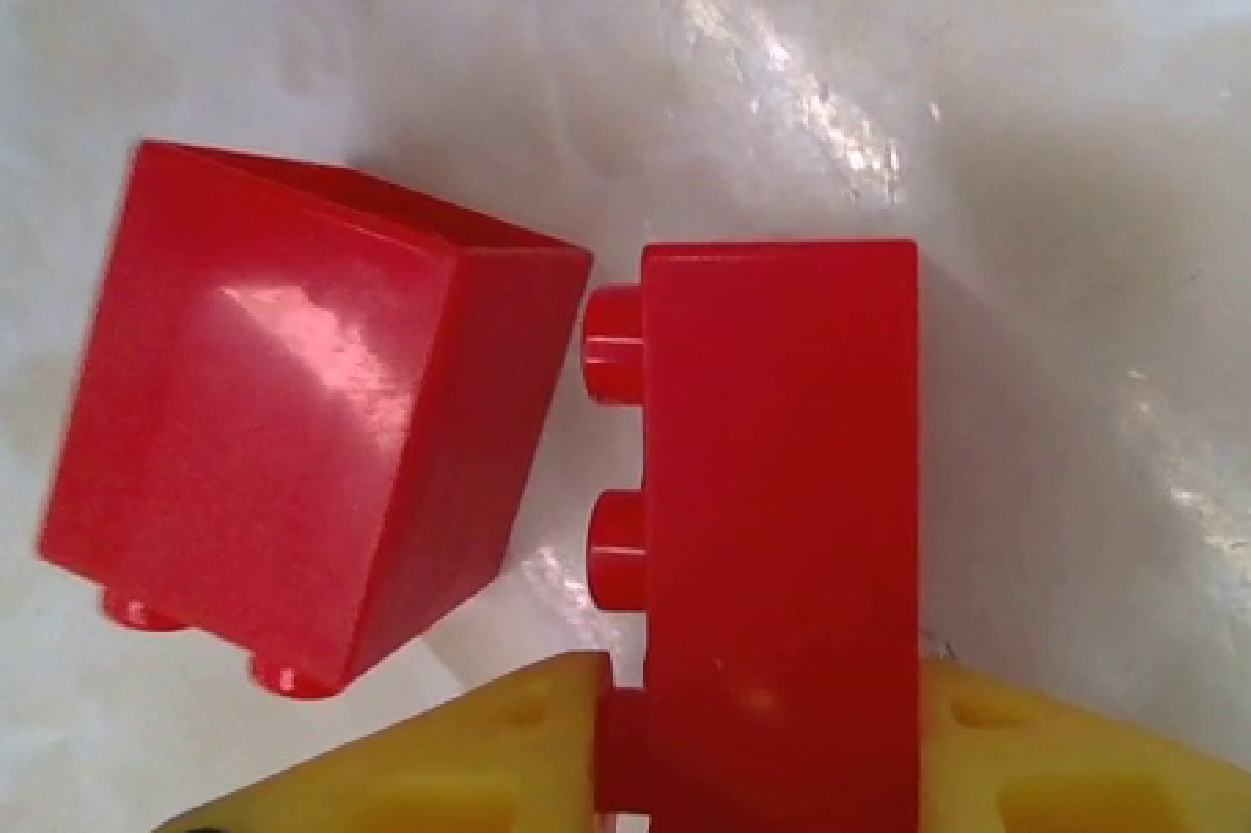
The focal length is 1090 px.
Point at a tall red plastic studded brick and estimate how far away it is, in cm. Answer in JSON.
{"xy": [325, 353], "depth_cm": 8.7}
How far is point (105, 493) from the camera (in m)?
0.092
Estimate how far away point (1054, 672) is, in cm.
10.8
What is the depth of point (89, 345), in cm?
9.1
